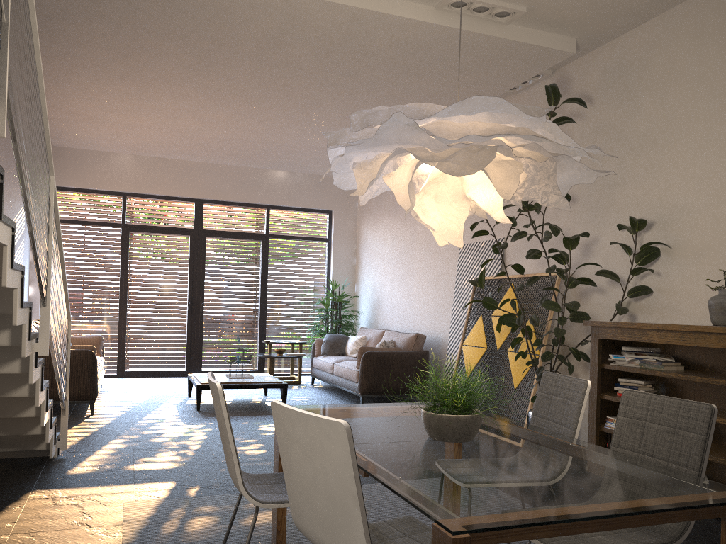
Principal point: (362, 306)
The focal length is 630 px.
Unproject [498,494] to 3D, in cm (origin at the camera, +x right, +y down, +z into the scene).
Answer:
(37, 51, 171)

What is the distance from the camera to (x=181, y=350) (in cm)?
1025

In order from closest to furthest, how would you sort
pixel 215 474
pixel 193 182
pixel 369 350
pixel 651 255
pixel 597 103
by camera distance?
pixel 215 474, pixel 651 255, pixel 597 103, pixel 369 350, pixel 193 182

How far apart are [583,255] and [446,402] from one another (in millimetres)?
3679

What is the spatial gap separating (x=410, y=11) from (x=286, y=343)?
6.07m

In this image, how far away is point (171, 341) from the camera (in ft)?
33.5

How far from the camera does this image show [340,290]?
11029 millimetres

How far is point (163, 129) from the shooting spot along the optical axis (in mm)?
8069

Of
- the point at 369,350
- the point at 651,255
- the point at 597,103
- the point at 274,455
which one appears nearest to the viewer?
the point at 274,455

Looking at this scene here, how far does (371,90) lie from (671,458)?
5.04m

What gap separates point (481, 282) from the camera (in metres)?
5.97

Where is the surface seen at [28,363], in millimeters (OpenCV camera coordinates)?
(-1832, 314, 3440)

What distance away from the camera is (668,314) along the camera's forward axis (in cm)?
468

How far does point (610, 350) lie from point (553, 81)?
2768 millimetres

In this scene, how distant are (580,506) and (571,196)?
4.59m

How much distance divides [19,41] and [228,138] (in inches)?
242

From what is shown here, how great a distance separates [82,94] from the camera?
6776 mm

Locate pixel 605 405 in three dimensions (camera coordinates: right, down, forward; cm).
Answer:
(188, 77, 486)

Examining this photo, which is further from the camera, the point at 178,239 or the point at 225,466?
the point at 178,239

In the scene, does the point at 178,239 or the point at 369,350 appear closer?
the point at 369,350

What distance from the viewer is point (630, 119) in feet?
16.7

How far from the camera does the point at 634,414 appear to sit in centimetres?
245

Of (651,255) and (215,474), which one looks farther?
(651,255)
